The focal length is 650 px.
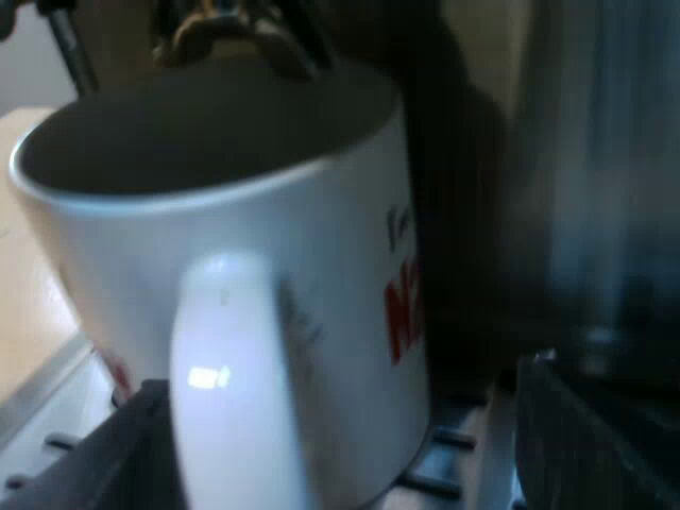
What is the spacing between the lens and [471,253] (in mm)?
192

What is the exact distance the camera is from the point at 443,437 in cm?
17.6

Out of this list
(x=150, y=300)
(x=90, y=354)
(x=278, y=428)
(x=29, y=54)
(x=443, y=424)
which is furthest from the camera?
(x=29, y=54)

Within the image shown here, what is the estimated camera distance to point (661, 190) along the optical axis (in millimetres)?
169

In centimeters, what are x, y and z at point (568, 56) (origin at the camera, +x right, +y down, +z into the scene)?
(5.1, -4.9, 15.3)

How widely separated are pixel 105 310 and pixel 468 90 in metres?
0.100

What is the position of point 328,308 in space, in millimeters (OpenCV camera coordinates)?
(-4, 8, 124)

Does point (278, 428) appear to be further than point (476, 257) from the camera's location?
No

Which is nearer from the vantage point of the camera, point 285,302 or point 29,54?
point 285,302

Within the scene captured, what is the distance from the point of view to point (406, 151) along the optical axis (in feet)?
0.453

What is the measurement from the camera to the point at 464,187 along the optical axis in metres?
0.179

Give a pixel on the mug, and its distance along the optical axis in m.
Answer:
(319,265), 0.118 m

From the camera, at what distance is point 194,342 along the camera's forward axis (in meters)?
0.096

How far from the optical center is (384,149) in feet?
0.401

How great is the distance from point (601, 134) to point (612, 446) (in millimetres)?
100

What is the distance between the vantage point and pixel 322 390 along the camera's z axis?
132mm

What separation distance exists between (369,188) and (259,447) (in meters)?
0.052

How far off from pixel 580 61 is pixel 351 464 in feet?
0.354
